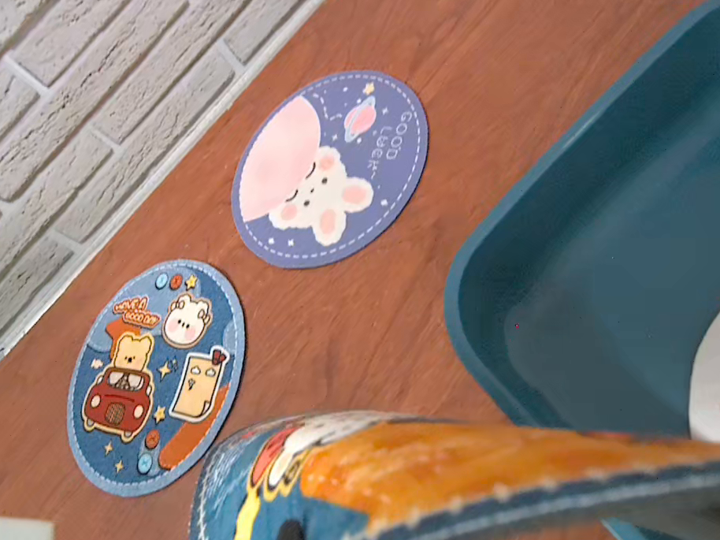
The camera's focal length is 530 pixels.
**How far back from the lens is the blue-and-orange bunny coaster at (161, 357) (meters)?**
Approximately 0.439 m.

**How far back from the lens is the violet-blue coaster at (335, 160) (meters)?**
Approximately 0.434 m.

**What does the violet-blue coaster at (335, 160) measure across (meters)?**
Approximately 0.175 m.

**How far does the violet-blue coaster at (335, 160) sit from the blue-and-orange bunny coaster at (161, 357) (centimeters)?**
Approximately 20.8 cm.

